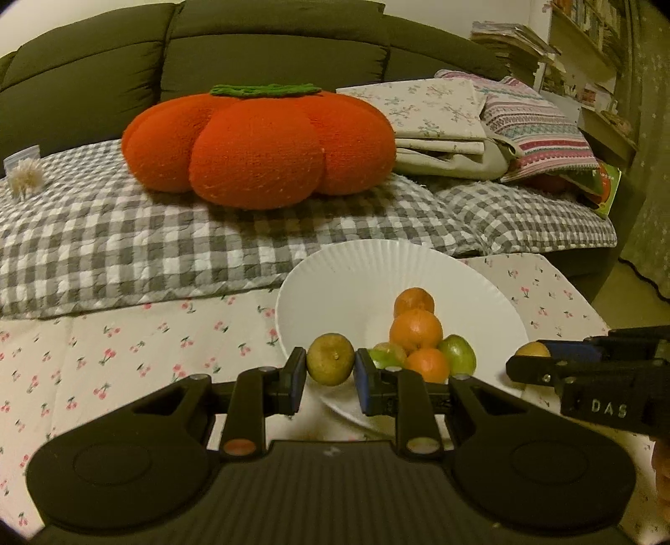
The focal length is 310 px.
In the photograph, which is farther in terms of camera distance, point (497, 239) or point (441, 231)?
point (497, 239)

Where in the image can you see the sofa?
[272,50]

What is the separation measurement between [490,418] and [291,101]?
342 millimetres

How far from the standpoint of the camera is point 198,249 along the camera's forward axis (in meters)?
0.274

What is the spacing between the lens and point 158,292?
25.6 centimetres

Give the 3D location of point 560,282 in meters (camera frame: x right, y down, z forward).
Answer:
(0.320, 0.001, 0.349)

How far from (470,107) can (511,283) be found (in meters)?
0.368

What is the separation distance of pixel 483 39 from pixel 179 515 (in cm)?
142.9

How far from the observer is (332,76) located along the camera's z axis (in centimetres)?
65.9

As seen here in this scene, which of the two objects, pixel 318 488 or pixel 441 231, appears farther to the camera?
pixel 441 231

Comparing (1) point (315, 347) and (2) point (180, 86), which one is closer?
(1) point (315, 347)

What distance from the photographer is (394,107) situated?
1.744ft

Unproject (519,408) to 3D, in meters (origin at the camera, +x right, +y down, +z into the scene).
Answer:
(0.052, 0.035, 0.069)

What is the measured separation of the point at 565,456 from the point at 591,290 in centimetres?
95.1

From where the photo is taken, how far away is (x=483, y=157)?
48.3 centimetres

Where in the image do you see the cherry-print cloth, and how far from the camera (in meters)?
(146, 335), 0.233 meters

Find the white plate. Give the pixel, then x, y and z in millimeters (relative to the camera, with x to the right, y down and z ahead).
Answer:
[359,273], at (27, -9, 297)

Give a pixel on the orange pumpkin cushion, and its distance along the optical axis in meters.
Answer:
(260, 142), 0.252 meters

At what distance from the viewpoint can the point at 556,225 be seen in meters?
0.461

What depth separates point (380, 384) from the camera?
0.107m

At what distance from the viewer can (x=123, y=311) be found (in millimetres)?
245
